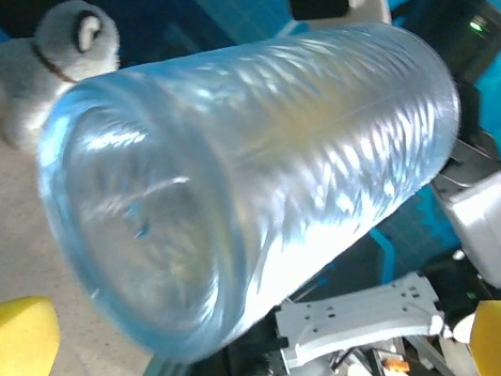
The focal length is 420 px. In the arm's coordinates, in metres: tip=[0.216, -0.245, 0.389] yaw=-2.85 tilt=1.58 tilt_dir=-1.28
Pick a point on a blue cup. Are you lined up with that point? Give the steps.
Blue cup: pixel (256, 160)
Spot straight below the gripper: (261, 322)
Error right in the picture ≈ -0.025 m
Error up in the picture ≈ 0.011 m
Picture right, in the arm's axes = (cos(yaw), sin(yaw)) = (cos(-2.85), sin(-2.85)) = (-0.958, -0.287)
Picture up, in the arm's axes = (-sin(yaw), cos(yaw)) = (0.287, -0.958)
Move = error right * picture right + error up * picture up = -0.025 * (-0.958, -0.287) + 0.011 * (0.287, -0.958) = (0.027, -0.003) m
Target = tip + move = (0.216, -0.245) + (0.027, -0.003) = (0.243, -0.248) m
Length of the move = sqrt(0.027^2 + (-0.003)^2) = 0.027 m
Lined up (within 0.02 m)? 0.027 >= 0.02, so no
